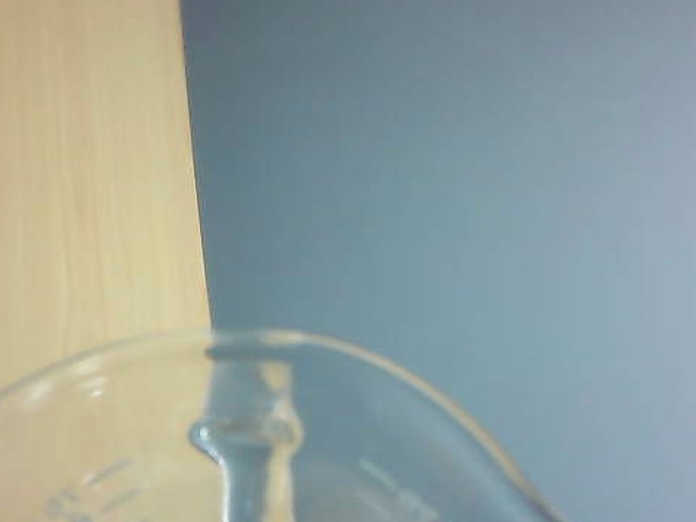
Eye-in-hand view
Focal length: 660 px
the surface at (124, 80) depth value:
60 cm.
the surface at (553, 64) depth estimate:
87 cm.
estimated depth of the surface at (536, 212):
84 cm.
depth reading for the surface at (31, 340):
42 cm.
